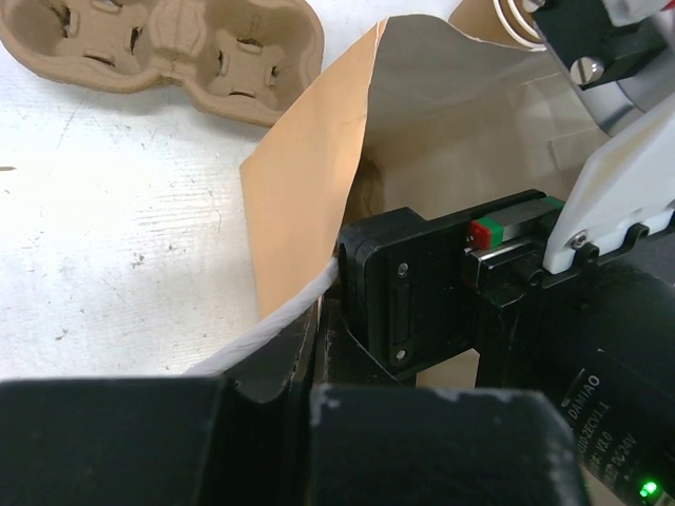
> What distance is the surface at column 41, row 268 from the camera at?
31.1 cm
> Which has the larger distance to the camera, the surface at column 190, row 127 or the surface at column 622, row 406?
the surface at column 190, row 127
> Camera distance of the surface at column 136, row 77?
28.0 cm
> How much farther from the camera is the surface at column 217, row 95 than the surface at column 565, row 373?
22.1 cm
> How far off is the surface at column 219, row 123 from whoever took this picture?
35.3 cm
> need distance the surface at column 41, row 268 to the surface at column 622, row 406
36.2 cm
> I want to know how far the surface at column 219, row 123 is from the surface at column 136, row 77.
8.2 cm
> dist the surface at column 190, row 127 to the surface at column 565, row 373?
32.9 cm
